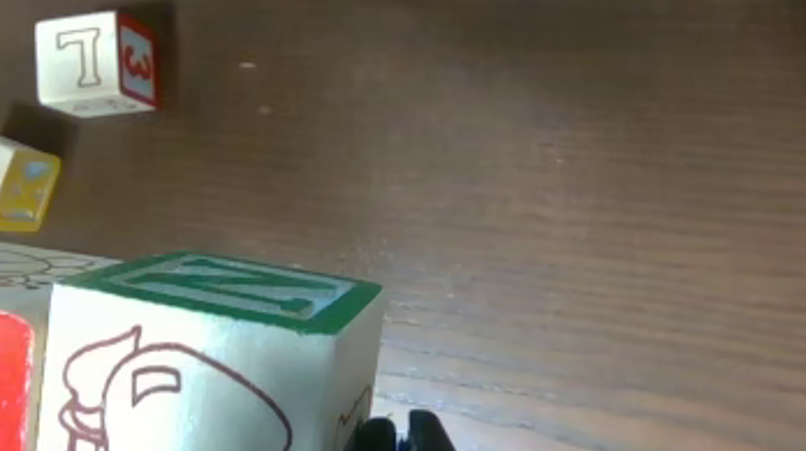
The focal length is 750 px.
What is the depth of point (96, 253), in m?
0.279
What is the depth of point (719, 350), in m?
0.241
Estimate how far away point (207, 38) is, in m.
0.277
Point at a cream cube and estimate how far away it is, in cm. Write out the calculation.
Location: (96, 47)
Opposite edges: (38, 69), (154, 59)
Span in the image = sqrt((154 - 38)^2 + (69 - 59)^2) = 116 px
Real span: about 3.8 cm
Depth = focal length * real span / span in the image = 750 * 3.8 / 116 = 24.6 cm
